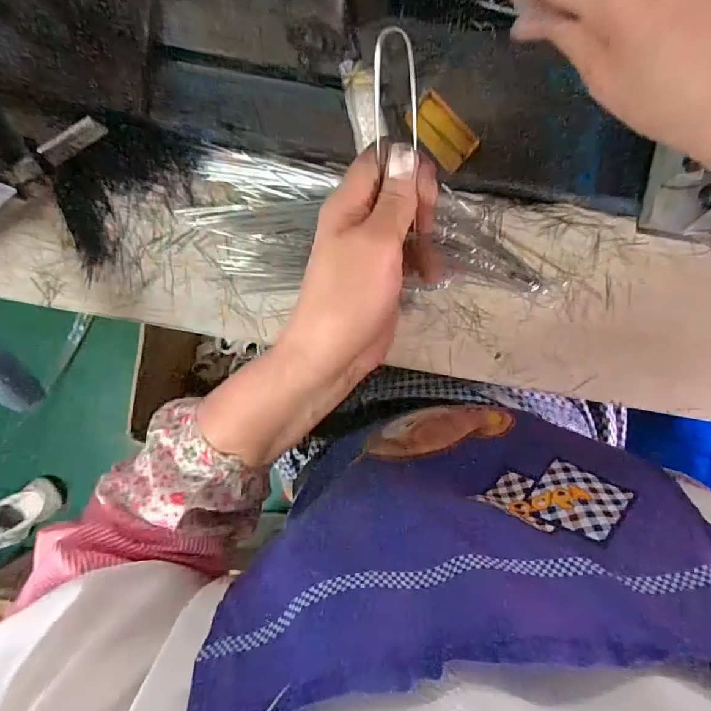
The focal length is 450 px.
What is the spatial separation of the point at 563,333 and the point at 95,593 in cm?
37.4

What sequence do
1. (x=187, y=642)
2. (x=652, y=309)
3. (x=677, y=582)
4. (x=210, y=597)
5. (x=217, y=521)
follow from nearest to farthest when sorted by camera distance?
(x=677, y=582) < (x=187, y=642) < (x=210, y=597) < (x=217, y=521) < (x=652, y=309)

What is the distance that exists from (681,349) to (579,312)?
98mm

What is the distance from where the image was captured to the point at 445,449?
0.28 m

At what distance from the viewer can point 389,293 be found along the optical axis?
8.73 inches

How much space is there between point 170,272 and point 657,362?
43.9cm

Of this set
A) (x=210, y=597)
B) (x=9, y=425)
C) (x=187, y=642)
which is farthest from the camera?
(x=9, y=425)

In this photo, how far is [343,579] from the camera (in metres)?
0.19

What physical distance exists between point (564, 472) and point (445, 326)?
0.598 ft

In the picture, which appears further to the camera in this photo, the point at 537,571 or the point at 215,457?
the point at 215,457

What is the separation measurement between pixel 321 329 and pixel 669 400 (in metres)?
0.35

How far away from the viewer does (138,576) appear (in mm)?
243

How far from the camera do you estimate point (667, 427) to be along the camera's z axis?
503mm

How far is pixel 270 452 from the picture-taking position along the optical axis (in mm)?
266

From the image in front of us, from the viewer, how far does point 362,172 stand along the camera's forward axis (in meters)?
0.23

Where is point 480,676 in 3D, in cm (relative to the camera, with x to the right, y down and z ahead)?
(4.4, 11.1, 15.1)

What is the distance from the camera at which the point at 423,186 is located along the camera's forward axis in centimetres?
22.9

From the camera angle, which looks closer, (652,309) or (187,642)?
(187,642)

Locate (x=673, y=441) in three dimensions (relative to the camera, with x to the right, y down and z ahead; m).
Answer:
(0.375, 0.100, 0.500)

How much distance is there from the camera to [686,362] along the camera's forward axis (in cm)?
37.9

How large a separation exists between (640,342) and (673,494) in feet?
0.66

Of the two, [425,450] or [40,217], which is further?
[40,217]

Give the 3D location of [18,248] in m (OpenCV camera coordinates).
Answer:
(-0.289, -0.092, 0.417)
